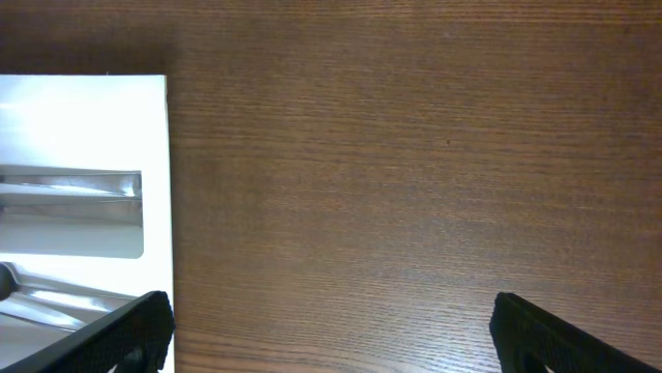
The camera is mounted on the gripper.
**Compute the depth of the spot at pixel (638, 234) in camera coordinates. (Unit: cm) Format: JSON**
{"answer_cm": 23.6}

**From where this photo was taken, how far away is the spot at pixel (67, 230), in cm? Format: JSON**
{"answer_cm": 26.6}

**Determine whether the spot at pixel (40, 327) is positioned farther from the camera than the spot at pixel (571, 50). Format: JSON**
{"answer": true}

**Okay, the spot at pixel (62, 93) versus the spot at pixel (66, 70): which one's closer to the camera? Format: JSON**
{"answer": "spot at pixel (62, 93)"}

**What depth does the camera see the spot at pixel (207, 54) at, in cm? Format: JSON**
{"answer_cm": 25.2}

